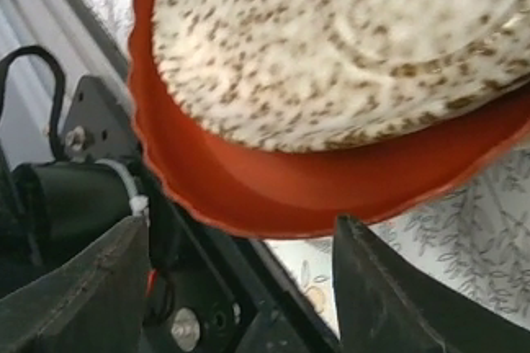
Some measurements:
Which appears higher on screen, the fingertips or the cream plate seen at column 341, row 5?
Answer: The cream plate seen at column 341, row 5.
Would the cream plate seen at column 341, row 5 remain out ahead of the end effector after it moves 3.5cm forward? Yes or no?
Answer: Yes.
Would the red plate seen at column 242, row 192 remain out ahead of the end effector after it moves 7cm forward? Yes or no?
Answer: No.
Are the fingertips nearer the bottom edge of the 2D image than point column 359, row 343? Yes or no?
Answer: No.
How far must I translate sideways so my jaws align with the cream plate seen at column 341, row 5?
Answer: 3cm right.
